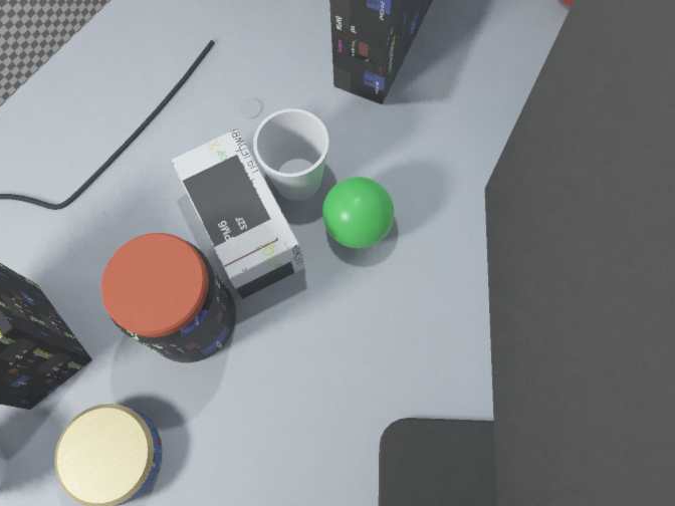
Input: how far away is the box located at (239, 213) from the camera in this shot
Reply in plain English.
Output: Around 581mm.
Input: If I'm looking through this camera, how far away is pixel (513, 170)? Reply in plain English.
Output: About 450mm from the camera.
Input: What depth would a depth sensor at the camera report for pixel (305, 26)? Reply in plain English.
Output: Looks like 724mm.
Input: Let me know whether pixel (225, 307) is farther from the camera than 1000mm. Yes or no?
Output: No
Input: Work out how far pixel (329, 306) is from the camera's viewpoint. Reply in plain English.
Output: Around 628mm.
